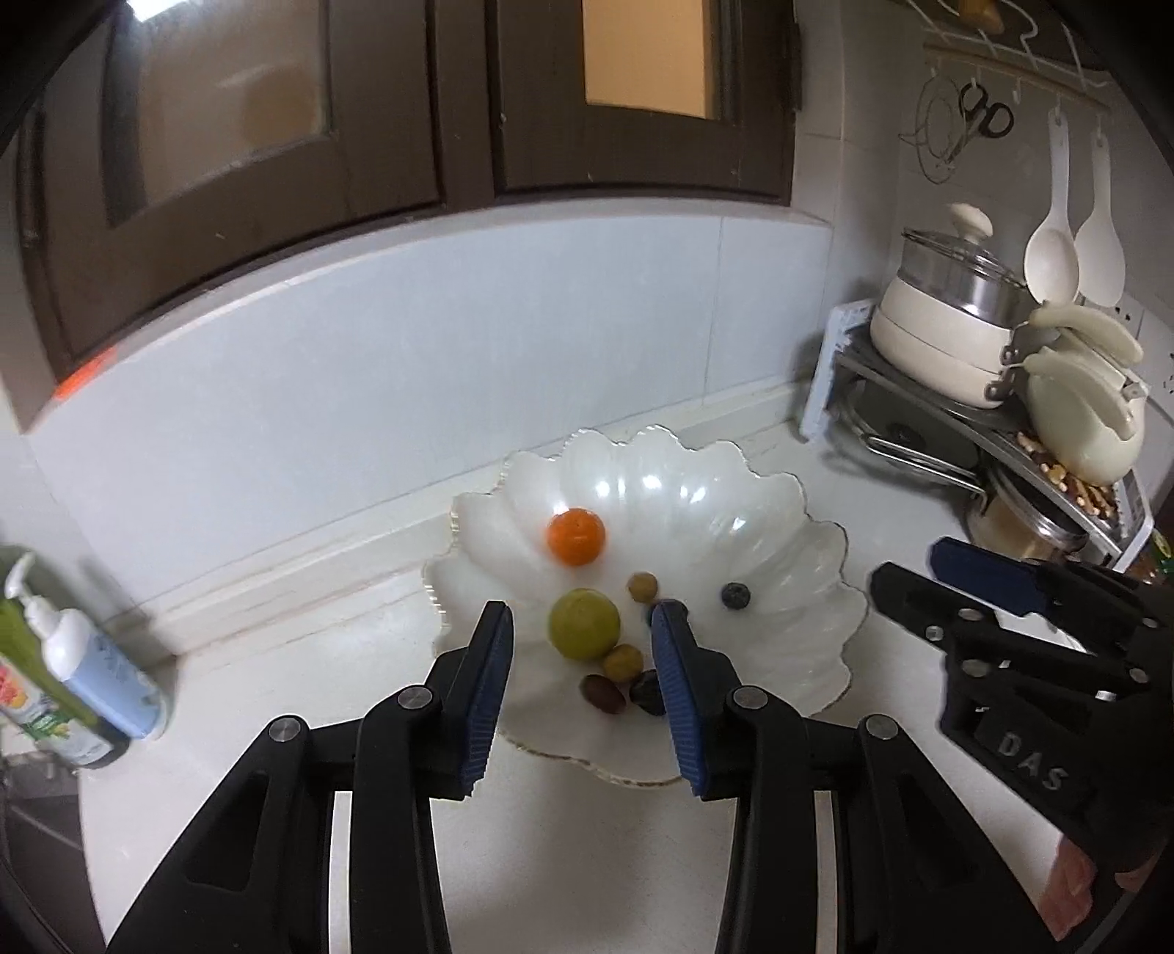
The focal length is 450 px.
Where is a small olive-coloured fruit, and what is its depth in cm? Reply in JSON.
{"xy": [643, 585], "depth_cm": 32.6}
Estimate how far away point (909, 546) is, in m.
0.362
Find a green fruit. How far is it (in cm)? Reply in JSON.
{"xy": [585, 624], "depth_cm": 27.0}
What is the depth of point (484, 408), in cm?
33.3
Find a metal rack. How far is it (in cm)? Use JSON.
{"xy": [918, 397], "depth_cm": 32.7}
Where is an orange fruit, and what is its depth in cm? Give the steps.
Location: (577, 538)
Edge pixels: (544, 537), (606, 537)
Size in pixels = 606 - 544 = 62 px
Actual size ≈ 4.8 cm
Depth = focal length * actual size / size in pixels = 450 * 4.8 / 62 = 34.8 cm
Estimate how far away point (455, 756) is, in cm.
6.7
